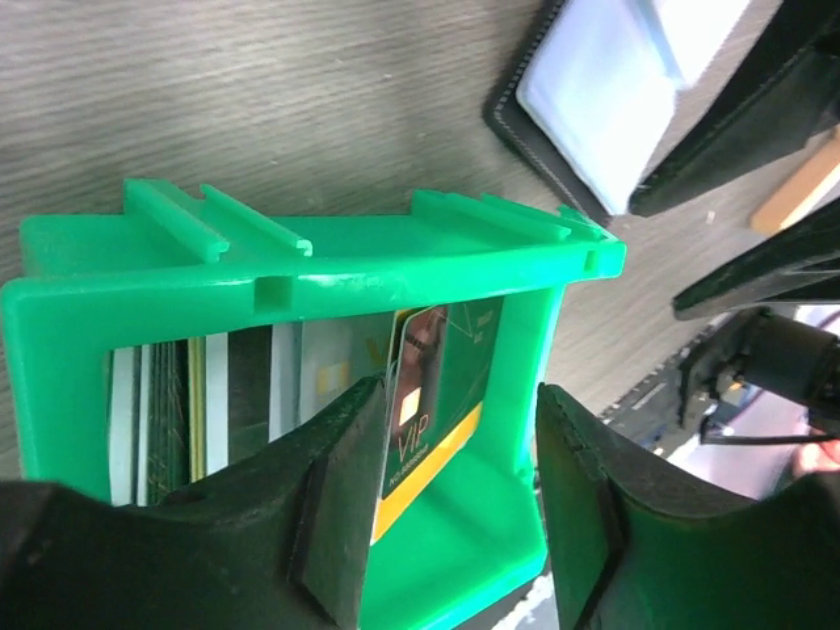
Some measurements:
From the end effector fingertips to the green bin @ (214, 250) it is 0.074 m.
